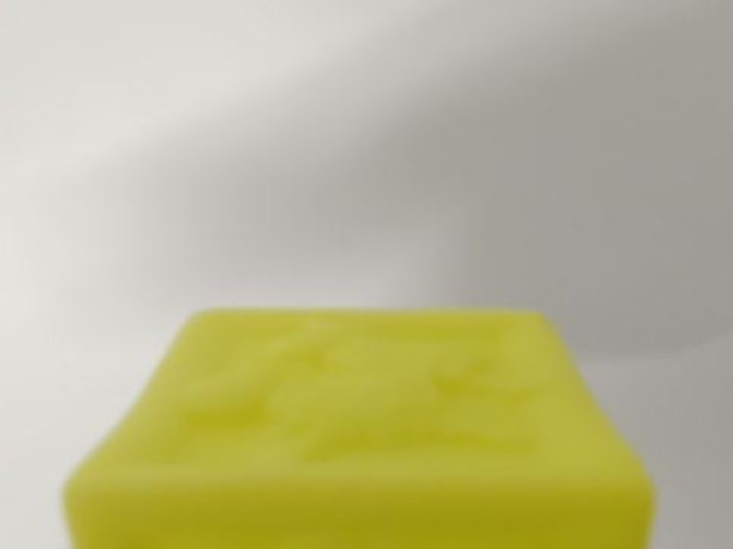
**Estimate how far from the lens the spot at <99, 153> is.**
Approximately 180 mm.

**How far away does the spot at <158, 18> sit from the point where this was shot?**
Approximately 173 mm.

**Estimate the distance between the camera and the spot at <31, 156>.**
Approximately 180 mm.

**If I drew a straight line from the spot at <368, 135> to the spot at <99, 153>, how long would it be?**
Approximately 62 mm.

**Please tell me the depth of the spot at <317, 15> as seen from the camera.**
Approximately 172 mm.

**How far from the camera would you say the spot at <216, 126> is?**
Approximately 178 mm.

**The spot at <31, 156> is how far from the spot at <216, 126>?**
Approximately 44 mm.

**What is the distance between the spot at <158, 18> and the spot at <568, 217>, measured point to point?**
Approximately 103 mm.

